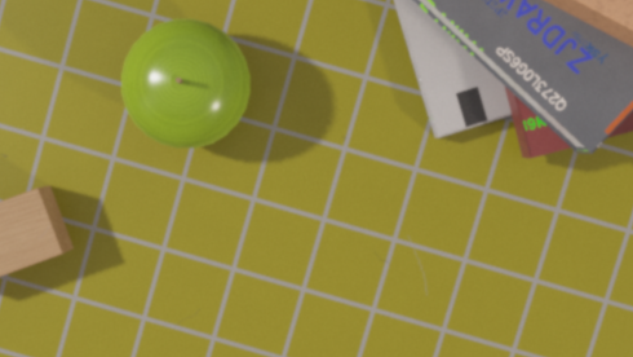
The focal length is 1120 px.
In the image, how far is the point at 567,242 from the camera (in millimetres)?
599

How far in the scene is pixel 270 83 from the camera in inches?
23.29

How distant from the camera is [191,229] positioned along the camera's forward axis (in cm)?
59.3

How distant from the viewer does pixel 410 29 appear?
0.578m

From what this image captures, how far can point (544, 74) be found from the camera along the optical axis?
1.750 ft

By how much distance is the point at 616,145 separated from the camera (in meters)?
0.598
